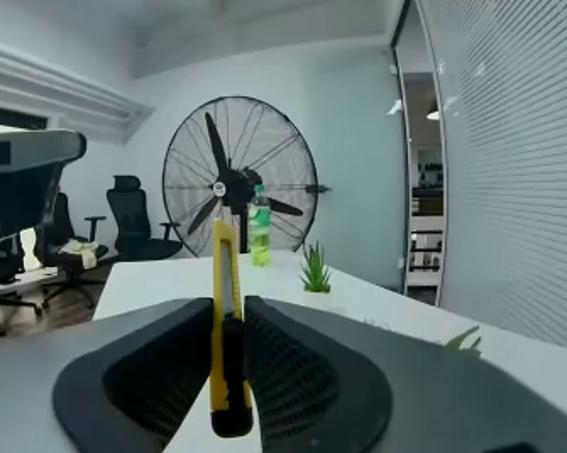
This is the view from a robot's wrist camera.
1. Which is the more faraway one, the spot at pixel [90, 183] or the spot at pixel [12, 109]? Reply in plain English.
It's the spot at pixel [90, 183].
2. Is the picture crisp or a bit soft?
It is a bit soft, with fine details looking slightly blurred.
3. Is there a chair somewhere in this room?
Yes, near the left wall.
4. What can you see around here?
A large fan, office chairs, a bottle, a small green plant, a white table and a yellow cutter held by a gripper.
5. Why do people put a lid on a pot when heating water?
A lid traps heat and steam, so the water boils faster and uses less energy.
